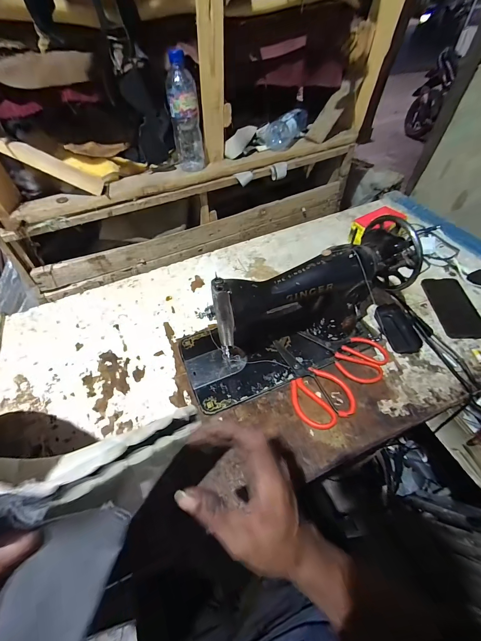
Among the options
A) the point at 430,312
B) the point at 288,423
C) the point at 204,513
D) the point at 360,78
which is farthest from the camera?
the point at 360,78

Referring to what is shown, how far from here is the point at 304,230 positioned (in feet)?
2.670

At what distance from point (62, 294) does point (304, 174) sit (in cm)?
91.7

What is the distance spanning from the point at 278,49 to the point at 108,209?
55.7 cm

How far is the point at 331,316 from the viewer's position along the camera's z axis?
1.797ft

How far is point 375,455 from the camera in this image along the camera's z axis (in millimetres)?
852

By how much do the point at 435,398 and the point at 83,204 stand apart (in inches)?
32.28

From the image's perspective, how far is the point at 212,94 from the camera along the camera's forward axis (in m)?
0.648

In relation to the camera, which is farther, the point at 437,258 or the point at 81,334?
the point at 437,258

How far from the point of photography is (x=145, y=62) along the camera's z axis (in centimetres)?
59.0

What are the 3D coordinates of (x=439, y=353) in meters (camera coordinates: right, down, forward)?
(0.384, 0.064, 0.557)

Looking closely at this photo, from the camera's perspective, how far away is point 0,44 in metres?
0.508

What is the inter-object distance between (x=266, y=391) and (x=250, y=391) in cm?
3.0

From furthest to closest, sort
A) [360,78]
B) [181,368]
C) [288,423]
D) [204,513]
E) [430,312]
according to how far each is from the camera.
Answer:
[360,78] → [430,312] → [181,368] → [288,423] → [204,513]

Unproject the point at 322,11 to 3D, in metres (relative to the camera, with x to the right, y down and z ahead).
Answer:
(0.201, -0.759, 0.709)

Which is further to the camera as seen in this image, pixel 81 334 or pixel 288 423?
pixel 81 334

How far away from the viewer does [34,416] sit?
1.655 feet

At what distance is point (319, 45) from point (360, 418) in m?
0.932

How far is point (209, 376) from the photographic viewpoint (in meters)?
0.542

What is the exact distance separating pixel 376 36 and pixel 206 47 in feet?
1.528

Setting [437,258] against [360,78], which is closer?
[437,258]

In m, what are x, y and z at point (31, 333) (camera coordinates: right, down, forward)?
(-0.457, 0.029, 0.633)

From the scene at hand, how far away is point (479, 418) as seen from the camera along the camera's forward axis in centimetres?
59.8
